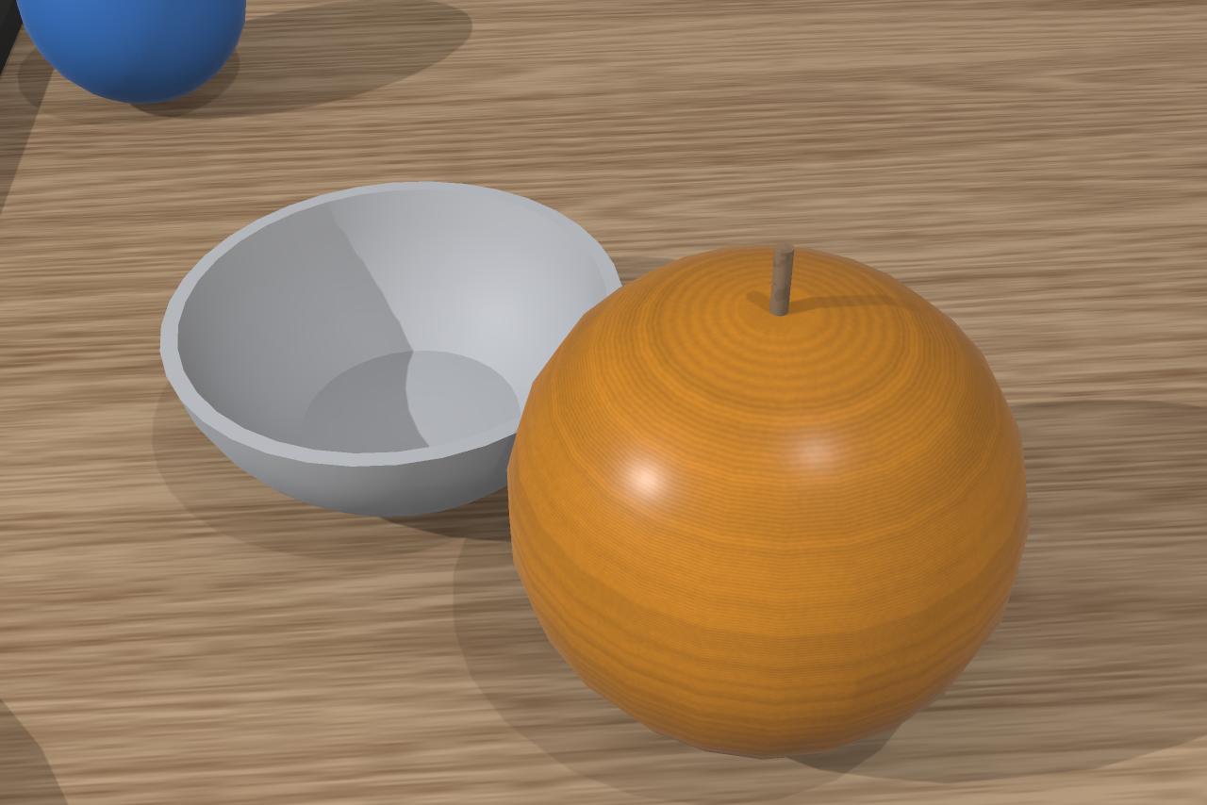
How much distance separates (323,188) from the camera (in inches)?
13.19

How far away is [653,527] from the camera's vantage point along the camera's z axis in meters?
0.172

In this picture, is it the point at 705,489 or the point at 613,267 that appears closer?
the point at 705,489

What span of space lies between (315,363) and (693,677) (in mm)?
128

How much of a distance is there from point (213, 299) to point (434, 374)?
4.5 cm

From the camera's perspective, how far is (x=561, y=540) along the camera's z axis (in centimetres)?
18.2

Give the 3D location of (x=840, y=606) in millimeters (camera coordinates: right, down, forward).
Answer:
(29, 25, 170)

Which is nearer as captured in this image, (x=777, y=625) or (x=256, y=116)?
(x=777, y=625)

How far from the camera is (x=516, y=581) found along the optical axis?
0.240 meters

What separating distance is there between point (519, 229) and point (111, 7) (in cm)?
13.0

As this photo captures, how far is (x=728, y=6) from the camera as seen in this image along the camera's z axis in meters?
0.406

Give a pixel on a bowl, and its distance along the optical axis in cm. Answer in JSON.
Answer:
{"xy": [380, 340], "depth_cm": 28.1}

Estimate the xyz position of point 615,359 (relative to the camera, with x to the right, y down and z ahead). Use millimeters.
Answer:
(2, -6, 183)

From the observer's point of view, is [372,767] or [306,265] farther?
[306,265]

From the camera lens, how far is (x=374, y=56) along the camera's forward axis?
0.386 metres

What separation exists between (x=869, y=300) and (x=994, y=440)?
0.082ft

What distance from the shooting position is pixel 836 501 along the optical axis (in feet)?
0.552

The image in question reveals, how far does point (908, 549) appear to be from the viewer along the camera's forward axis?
17.0 cm
